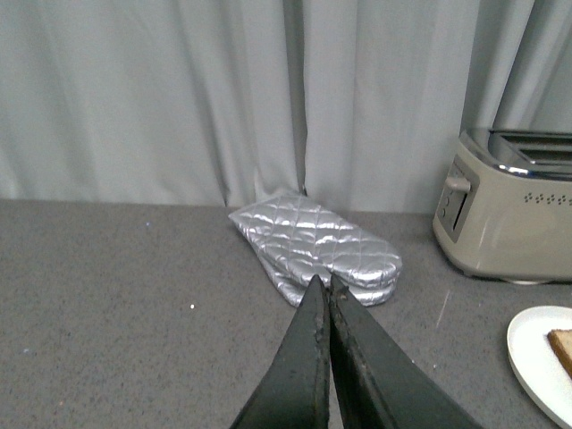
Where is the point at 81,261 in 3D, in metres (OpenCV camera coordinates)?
(-0.313, 0.064, 0.544)

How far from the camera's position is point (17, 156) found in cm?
65.0

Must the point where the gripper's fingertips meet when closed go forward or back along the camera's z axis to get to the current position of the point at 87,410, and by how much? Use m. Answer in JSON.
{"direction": "forward", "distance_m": 0.252}

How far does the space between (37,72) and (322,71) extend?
45.7 cm

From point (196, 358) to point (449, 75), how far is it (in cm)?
53.9

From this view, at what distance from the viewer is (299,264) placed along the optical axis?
486 millimetres

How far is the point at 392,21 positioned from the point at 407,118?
0.488 ft

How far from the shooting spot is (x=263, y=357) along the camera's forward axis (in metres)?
0.410

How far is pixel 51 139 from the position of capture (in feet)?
2.066

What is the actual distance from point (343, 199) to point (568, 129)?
0.394 m

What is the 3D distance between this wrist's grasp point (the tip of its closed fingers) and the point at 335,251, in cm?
43.1

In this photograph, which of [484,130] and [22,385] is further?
[484,130]

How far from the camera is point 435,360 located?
41.5 centimetres

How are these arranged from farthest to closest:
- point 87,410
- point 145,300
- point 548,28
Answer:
point 548,28
point 145,300
point 87,410

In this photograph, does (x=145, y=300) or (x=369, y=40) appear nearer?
(x=145, y=300)

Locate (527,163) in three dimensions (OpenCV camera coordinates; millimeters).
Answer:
(305, -72, 446)

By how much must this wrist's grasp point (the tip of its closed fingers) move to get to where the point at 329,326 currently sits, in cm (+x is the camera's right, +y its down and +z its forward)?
(0.0, 0.6, -1.9)

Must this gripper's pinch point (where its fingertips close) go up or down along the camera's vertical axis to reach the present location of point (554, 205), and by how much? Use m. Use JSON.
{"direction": "up", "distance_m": 0.037}

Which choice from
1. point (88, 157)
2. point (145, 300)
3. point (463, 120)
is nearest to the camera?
point (145, 300)

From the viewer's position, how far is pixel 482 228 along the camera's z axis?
0.489 m

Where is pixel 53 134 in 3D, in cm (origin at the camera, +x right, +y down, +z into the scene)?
(-41.1, -15.1, 62.5)

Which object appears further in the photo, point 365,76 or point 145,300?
point 365,76

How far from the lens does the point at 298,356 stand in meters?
0.068

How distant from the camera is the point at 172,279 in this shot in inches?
20.40

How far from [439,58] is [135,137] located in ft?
1.680

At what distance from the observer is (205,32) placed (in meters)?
0.529

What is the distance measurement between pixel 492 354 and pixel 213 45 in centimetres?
57.0
